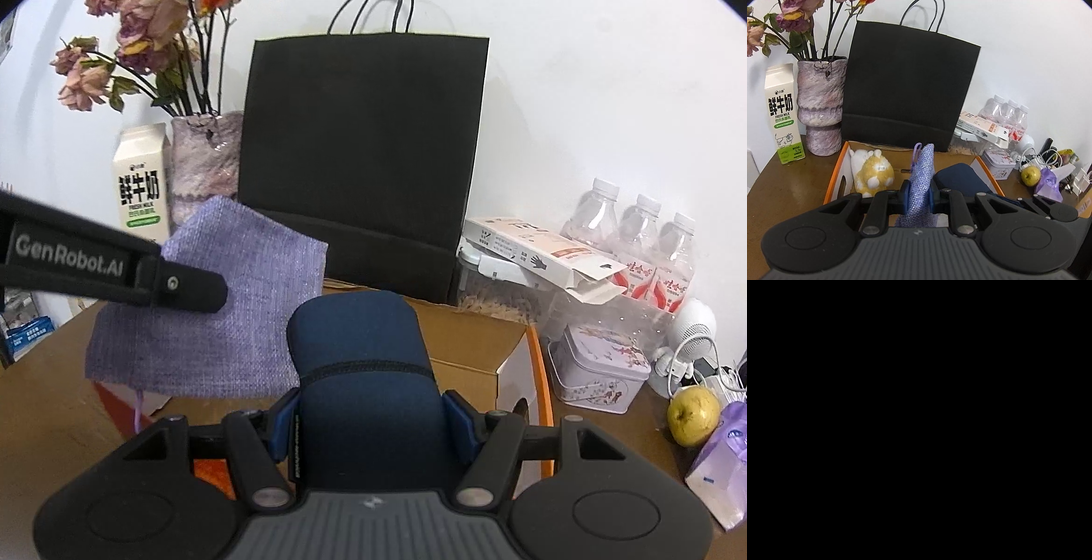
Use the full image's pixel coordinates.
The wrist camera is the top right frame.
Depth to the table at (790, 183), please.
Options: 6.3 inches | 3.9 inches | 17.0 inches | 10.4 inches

10.4 inches

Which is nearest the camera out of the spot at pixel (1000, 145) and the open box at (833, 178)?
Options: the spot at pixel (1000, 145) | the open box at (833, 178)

the open box at (833, 178)

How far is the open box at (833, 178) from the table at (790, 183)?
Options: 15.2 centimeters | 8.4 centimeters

15.2 centimeters

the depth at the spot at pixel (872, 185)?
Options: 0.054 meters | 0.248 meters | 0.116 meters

0.248 meters

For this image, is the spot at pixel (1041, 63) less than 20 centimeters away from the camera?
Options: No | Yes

No

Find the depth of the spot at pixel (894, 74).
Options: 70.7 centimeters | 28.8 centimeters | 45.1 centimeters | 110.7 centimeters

28.8 centimeters

